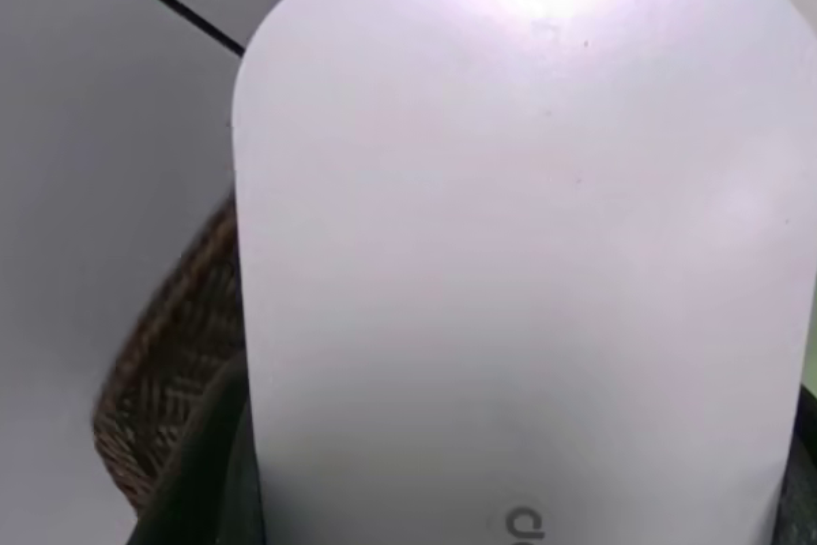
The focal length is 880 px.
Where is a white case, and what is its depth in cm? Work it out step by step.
Pixel: (524, 387)
Edges: (251, 414), (794, 414)
Apparent size = 794 - 251 = 543 px
Real size ≈ 6.5 cm
Distance = focal length × real size / apparent size = 880 × 6.5 / 543 = 10.5 cm
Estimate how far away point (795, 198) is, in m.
0.095
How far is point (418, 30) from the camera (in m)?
0.089
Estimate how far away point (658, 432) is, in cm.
10.6
